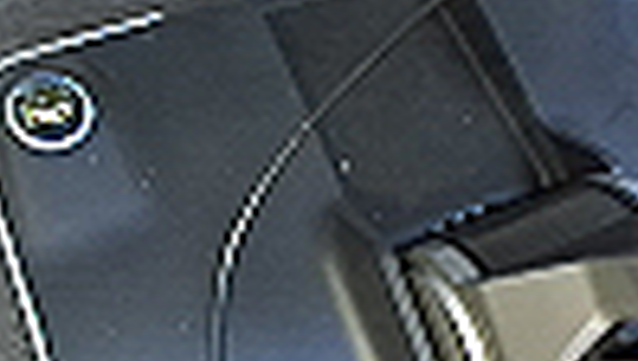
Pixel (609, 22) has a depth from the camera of 21.4 inches.
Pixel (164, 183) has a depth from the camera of 16.4 inches.
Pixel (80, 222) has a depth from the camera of 15.6 inches.
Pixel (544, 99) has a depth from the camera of 19.7 inches.
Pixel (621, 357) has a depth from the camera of 10.7 inches.
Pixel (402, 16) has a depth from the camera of 21.8 inches.
